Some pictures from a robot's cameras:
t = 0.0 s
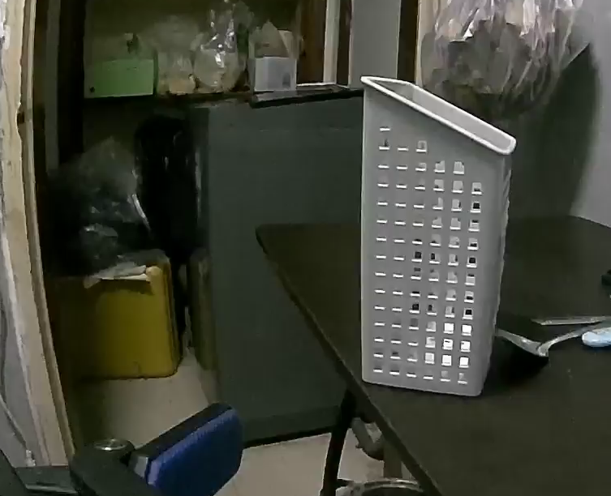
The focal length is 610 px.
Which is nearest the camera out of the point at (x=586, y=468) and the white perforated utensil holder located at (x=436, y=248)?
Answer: point at (x=586, y=468)
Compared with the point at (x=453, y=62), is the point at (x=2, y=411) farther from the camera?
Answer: Yep
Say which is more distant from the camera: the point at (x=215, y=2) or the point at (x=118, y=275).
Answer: point at (x=215, y=2)
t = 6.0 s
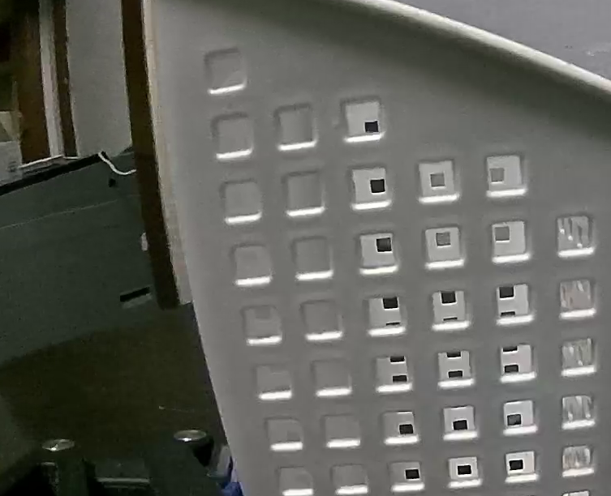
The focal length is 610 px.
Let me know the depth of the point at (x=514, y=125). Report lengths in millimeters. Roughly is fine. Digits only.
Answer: 84
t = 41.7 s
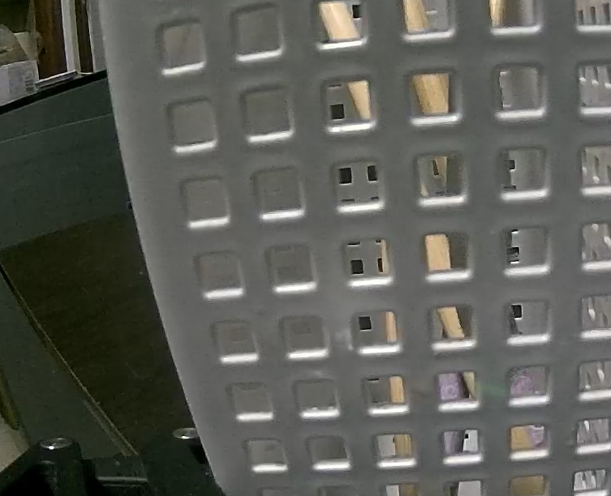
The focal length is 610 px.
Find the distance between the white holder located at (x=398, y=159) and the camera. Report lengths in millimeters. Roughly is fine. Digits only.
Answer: 68
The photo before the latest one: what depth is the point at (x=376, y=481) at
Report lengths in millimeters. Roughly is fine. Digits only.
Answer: 101
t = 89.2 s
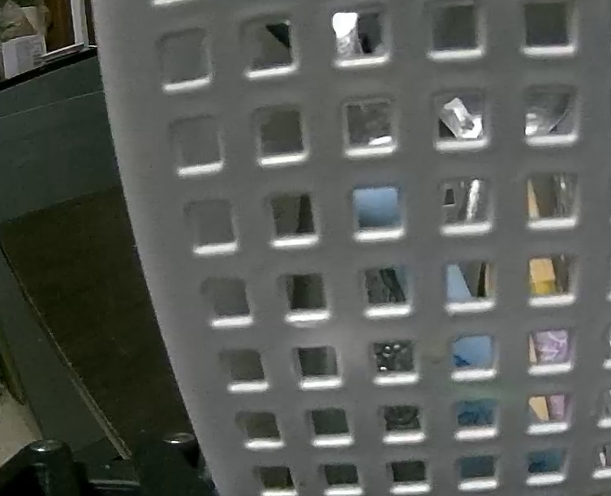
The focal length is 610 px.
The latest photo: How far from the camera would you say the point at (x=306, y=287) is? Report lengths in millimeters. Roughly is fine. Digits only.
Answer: 79
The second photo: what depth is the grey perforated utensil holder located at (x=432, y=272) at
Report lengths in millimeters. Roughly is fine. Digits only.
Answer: 91
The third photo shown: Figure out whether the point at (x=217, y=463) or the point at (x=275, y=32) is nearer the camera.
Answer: point at (x=275, y=32)
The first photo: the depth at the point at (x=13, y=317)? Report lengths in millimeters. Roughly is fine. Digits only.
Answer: 940
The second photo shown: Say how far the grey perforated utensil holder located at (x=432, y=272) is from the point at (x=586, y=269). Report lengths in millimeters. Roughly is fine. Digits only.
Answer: 24
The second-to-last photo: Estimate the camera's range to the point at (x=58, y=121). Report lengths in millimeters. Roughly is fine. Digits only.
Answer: 1076
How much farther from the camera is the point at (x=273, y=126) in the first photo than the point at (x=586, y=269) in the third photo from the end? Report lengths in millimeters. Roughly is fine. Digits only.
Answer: 1242
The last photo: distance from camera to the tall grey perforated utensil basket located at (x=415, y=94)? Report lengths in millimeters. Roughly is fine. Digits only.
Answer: 65
